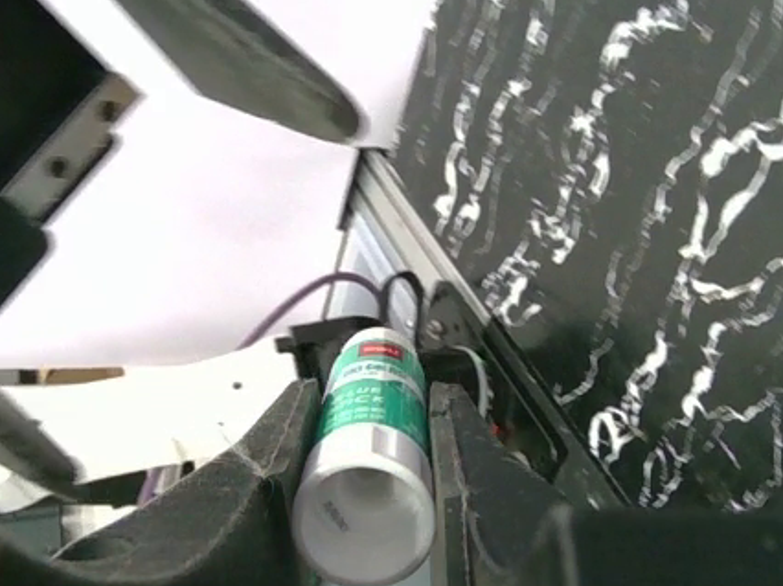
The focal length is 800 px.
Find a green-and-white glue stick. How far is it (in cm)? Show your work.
Location: (366, 460)
Opposite edges: (309, 458), (429, 458)
Apparent size = 429 - 309 = 120 px
Real size ≈ 1.5 cm
Depth = focal length * real size / apparent size = 800 * 1.5 / 120 = 10.0 cm
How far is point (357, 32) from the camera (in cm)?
70.9
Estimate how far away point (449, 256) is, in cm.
63.9
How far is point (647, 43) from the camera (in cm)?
43.8
